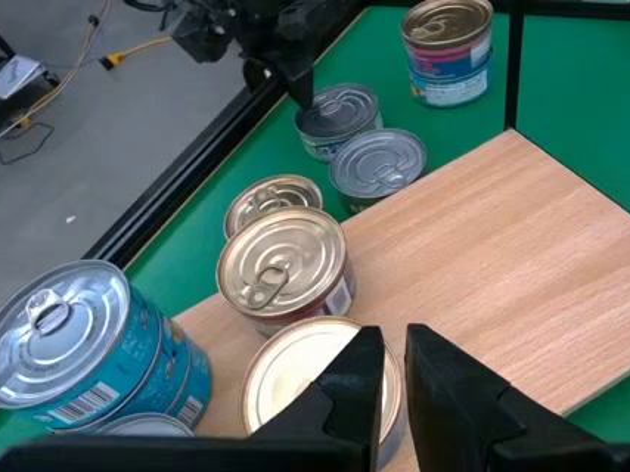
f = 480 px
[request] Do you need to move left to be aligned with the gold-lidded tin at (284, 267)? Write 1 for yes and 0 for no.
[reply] 1
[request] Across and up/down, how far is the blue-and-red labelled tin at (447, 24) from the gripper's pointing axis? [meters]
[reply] right 0.086, then up 0.119
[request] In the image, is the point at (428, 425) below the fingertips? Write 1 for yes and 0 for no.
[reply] 1
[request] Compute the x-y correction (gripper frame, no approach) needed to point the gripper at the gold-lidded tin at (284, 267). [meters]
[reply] left 0.046, then down 0.043
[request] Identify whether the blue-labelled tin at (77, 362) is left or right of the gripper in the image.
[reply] left
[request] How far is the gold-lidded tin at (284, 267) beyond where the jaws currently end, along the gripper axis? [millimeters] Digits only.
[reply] 178
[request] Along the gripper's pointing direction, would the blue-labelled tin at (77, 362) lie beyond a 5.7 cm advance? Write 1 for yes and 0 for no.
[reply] 1
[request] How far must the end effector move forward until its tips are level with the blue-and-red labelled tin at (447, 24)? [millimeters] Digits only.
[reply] 396
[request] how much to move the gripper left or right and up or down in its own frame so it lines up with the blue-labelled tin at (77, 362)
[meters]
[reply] left 0.135, then down 0.062
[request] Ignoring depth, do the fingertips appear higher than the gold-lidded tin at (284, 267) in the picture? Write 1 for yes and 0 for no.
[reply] 0
